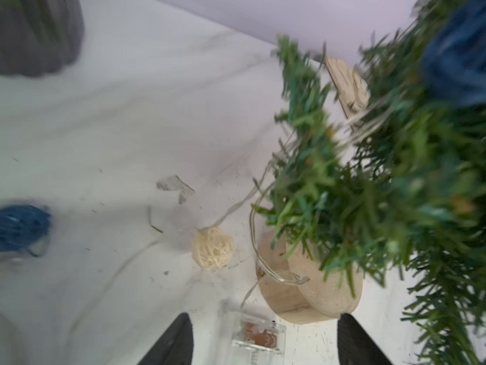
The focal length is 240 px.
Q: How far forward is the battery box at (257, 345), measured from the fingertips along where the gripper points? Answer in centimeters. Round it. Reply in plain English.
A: I'd say 6 centimeters.
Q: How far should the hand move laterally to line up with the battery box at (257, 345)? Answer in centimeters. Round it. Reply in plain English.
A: Estimate: 1 centimeter left.
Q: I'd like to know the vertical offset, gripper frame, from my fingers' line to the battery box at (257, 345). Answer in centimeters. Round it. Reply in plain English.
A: 10 centimeters down relative to the gripper axis.
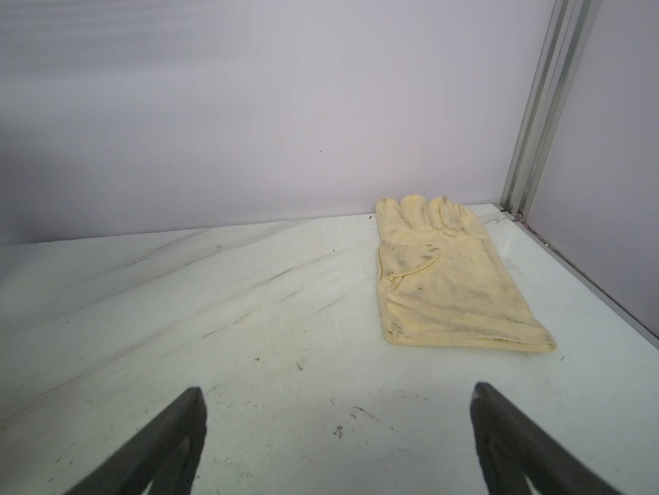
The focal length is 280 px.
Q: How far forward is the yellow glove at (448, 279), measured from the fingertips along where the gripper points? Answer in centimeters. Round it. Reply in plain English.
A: I'd say 17 centimeters.
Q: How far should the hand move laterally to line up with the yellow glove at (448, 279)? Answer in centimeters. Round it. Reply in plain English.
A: Estimate: 11 centimeters right.
